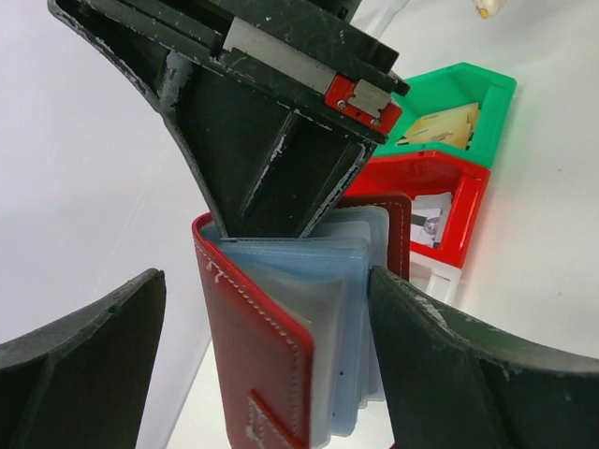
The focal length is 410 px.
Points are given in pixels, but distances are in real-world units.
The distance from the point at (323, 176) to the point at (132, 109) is 68 centimeters.
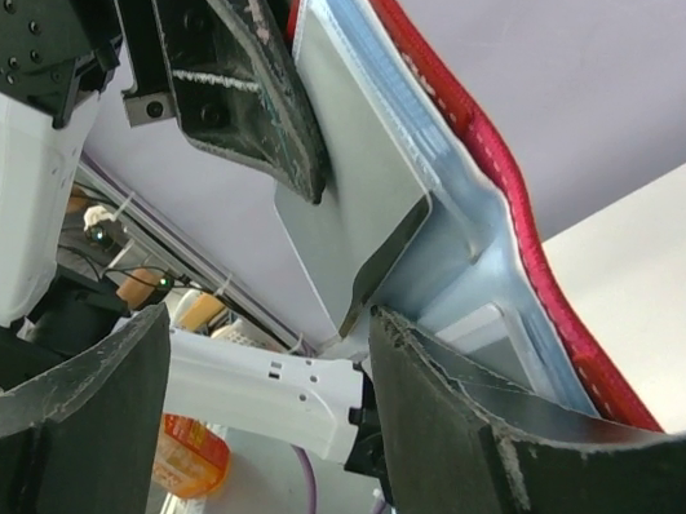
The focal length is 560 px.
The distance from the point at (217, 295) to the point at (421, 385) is 69 centimeters.
